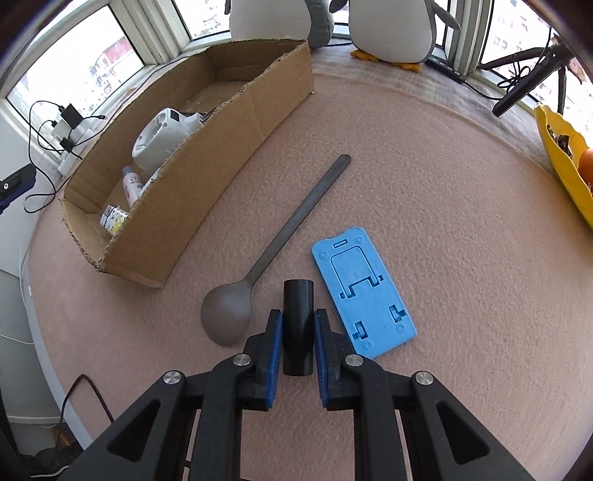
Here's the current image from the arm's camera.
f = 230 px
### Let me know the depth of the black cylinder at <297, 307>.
Around 5 in

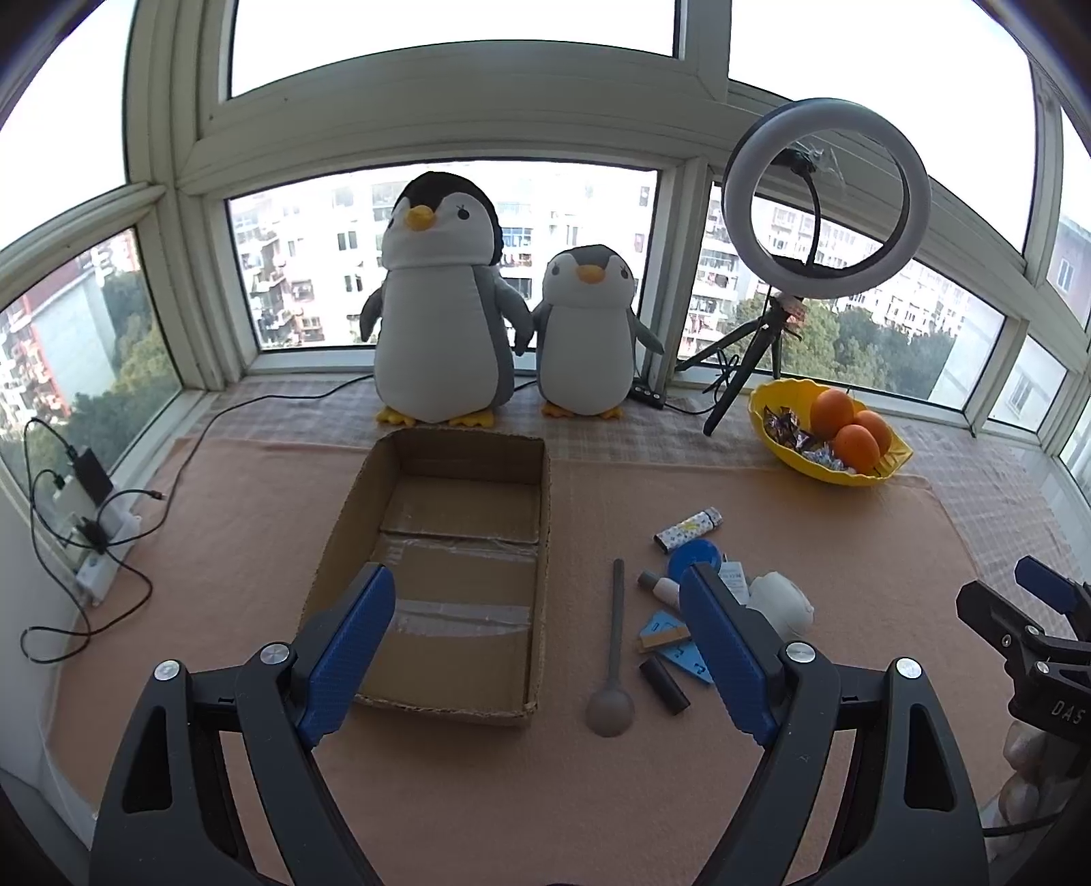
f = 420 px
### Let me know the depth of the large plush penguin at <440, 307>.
Around 17 in

